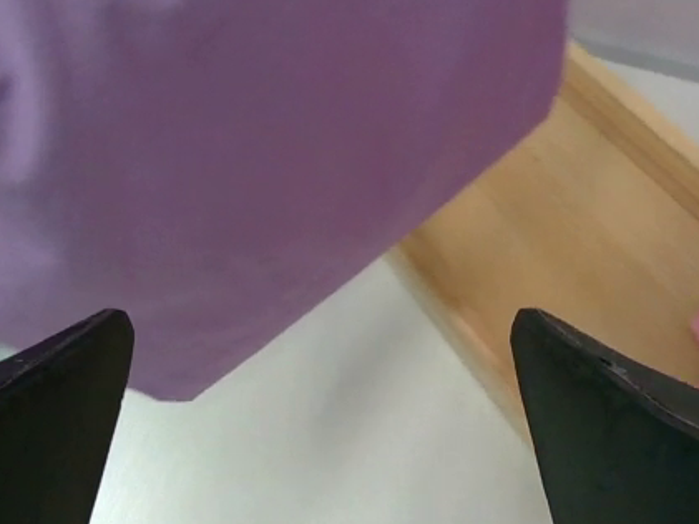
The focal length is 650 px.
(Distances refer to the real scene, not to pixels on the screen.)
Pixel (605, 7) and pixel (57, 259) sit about 57cm from each other.
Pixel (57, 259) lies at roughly 19cm from the camera.
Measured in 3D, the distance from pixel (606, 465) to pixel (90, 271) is 16cm.
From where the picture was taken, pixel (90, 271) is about 20cm away.
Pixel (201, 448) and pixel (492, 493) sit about 21cm from each other.
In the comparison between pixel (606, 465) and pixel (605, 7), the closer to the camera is pixel (606, 465).
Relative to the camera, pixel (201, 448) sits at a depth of 48cm.
